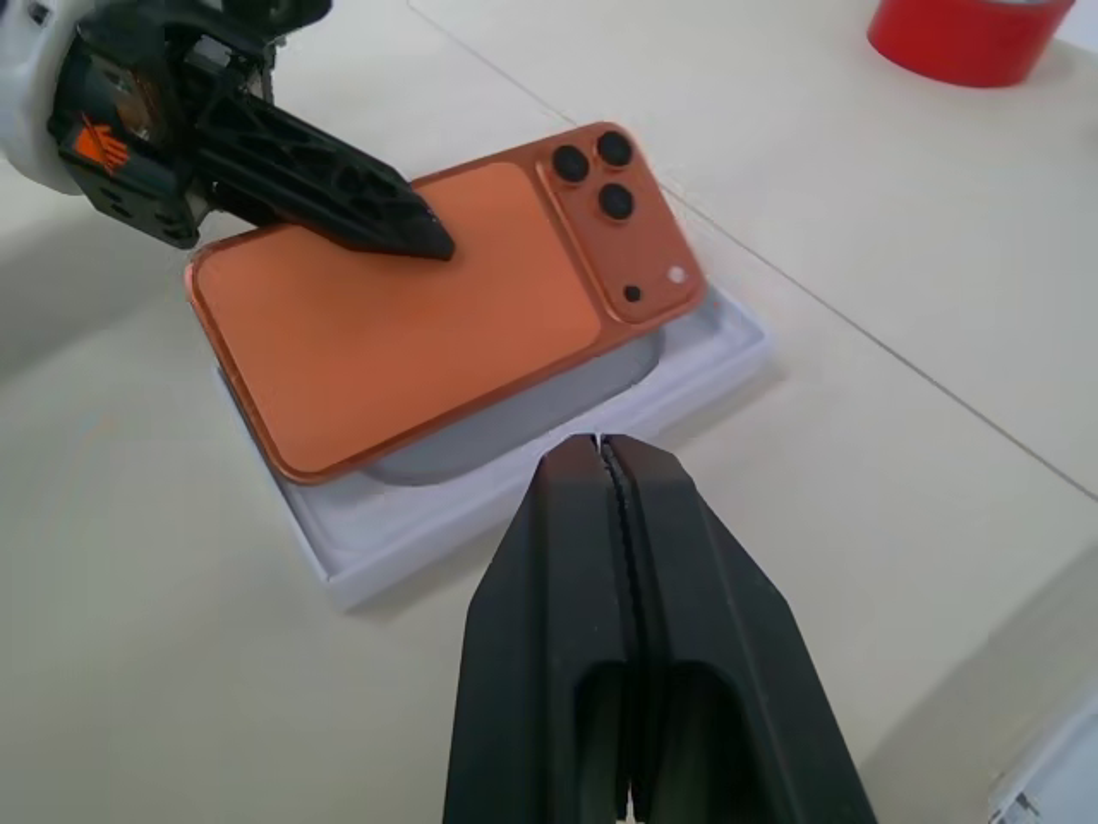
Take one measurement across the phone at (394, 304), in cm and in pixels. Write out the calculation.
Physical size ≈ 15.4 cm
Opposite edges: (228, 382), (656, 183)
Apparent size = √((656 − 228)² + (382 − 183)²) = 472 px
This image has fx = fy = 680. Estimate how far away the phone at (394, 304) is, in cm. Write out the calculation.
Distance = focal length × physical size / apparent size = 680 × 15.4 / 472 = 22.2 cm
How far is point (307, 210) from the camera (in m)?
0.18
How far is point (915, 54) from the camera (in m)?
0.41
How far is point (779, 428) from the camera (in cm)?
22.9
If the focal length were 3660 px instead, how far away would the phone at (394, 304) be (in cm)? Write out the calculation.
Distance = focal length × physical size / apparent size = 3660 × 15.4 / 472 = 119.4 cm
